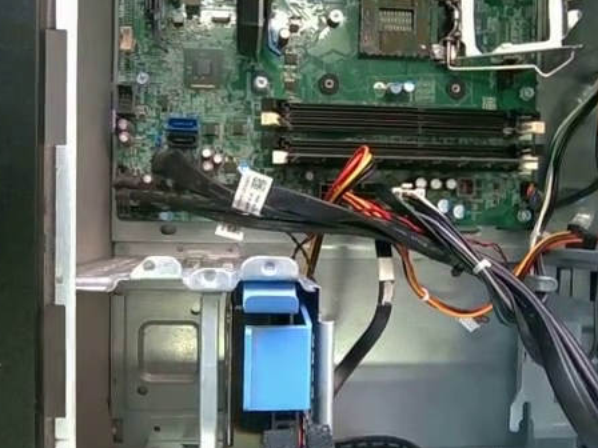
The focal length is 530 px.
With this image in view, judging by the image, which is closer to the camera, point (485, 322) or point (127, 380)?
point (127, 380)

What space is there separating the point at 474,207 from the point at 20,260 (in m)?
0.255

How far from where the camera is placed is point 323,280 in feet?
1.055

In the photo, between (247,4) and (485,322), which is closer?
(247,4)

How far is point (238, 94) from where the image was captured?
300 mm

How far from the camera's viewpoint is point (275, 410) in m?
0.163

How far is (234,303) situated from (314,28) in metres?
0.198

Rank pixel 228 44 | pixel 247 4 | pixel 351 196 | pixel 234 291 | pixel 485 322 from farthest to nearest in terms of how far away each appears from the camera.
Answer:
pixel 485 322
pixel 228 44
pixel 351 196
pixel 247 4
pixel 234 291

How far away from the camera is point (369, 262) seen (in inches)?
12.79

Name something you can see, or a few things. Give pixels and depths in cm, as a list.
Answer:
- motherboard [349,46]: 30.8 cm
- disk [275,367]: 16.1 cm

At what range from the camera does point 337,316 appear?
1.060 feet

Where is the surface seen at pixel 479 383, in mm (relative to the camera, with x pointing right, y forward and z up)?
(113, 337, -100)

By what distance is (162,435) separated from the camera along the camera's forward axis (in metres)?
0.305

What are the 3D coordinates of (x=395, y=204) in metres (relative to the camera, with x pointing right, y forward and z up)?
(0.047, 0.262, 0.009)

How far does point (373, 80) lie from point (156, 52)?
0.124 m

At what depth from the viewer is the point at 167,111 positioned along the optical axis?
0.963 ft

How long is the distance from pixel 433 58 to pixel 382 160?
0.072 m

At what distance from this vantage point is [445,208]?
0.309m
